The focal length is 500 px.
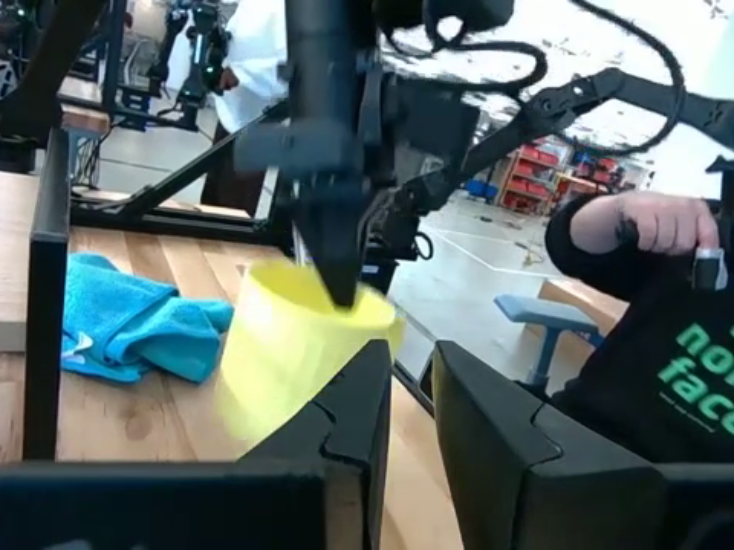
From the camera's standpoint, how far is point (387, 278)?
899 millimetres

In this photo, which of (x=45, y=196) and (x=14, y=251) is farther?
(x=14, y=251)

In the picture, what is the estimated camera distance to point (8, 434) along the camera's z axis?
305mm

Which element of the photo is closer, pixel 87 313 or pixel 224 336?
pixel 87 313

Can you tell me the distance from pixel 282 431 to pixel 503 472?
3.0 centimetres

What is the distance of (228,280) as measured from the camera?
0.609m

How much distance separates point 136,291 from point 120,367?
0.092 metres

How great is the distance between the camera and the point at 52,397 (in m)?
0.180

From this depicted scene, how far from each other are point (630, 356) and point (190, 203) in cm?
66.2

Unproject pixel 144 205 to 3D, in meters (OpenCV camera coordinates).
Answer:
(-0.301, -0.094, 0.672)

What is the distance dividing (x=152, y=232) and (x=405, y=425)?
45.8 centimetres

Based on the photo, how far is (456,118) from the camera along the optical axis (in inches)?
11.43

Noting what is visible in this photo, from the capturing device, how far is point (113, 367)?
37.8cm

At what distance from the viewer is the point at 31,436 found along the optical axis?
0.599 feet

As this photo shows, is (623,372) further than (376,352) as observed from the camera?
Yes

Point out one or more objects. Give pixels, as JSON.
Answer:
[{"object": "black shirt", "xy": [708, 352]}]

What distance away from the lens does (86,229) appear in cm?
63.0

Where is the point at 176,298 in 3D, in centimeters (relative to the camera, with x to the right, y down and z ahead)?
(-17.5, 2.2, 45.6)
